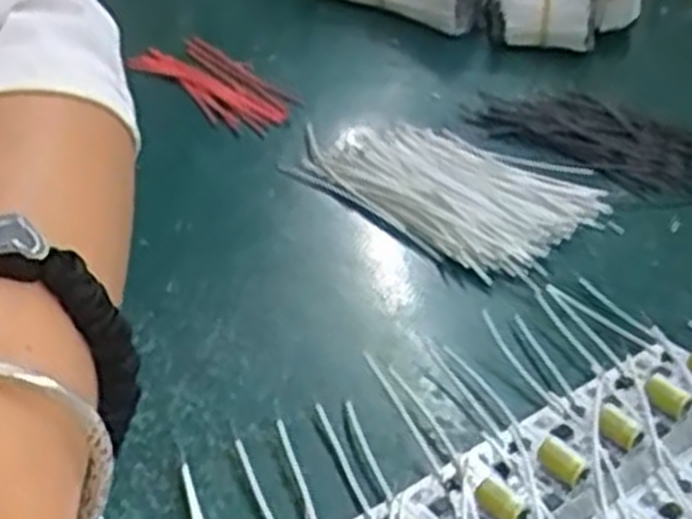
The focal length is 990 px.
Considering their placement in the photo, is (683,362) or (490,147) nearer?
(683,362)

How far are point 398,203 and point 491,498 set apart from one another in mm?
150

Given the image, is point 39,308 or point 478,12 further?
point 478,12

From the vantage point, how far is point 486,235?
1.141ft

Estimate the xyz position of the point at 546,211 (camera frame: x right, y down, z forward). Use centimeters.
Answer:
(7.5, -1.8, 37.1)

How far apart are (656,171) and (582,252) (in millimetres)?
80

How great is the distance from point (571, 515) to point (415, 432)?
0.151ft

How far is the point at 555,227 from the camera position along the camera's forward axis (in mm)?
362

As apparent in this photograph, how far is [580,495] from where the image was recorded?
0.24 m

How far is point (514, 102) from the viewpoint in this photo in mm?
468

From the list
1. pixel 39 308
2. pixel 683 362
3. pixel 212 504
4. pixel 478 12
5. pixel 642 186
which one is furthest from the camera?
pixel 478 12

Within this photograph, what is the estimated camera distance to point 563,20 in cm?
53.6

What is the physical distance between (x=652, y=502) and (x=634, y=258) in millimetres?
124

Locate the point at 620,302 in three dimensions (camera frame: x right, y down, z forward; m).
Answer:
(0.089, 0.014, 0.317)

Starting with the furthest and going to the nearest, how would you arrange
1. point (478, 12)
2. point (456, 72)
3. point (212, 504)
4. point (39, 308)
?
1. point (478, 12)
2. point (456, 72)
3. point (212, 504)
4. point (39, 308)

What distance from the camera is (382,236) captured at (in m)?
0.36

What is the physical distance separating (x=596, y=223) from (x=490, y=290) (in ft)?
0.23

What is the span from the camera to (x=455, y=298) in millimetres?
324

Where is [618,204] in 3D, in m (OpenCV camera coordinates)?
(0.107, -0.022, 0.386)

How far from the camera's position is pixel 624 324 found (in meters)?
0.30

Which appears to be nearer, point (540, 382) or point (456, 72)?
point (540, 382)

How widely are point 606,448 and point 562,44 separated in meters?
0.33

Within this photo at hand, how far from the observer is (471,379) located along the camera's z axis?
28.3 cm
